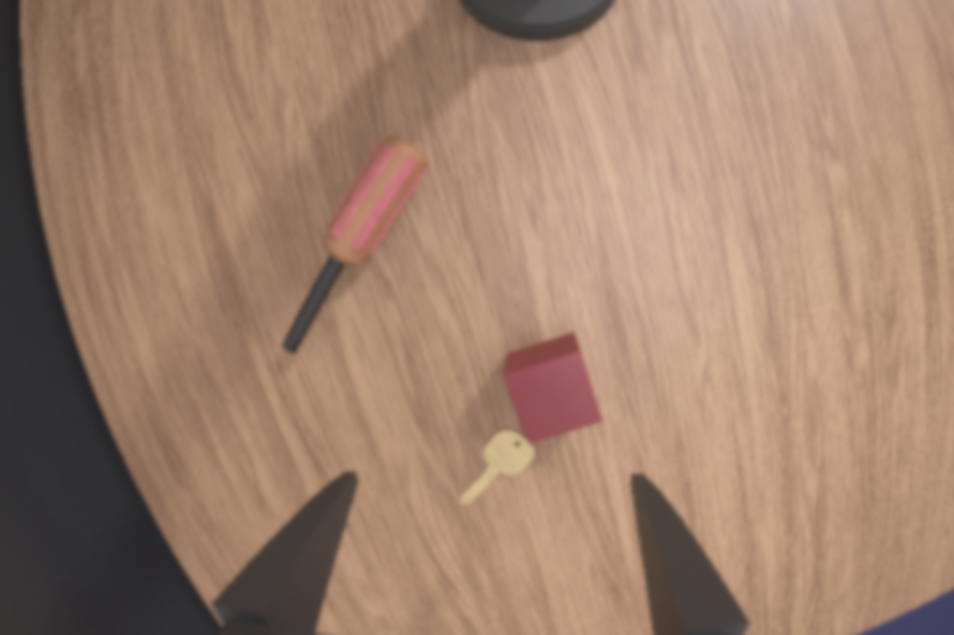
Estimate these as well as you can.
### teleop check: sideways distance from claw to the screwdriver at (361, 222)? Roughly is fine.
0.07 meters to the left

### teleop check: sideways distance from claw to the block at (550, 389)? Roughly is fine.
0.02 meters to the right

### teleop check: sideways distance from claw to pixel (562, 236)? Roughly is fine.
0.03 meters to the right

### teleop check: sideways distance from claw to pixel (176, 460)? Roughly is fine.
0.23 meters to the left

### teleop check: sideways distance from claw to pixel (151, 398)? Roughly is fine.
0.24 meters to the left

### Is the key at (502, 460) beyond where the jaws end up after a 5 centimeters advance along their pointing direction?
yes

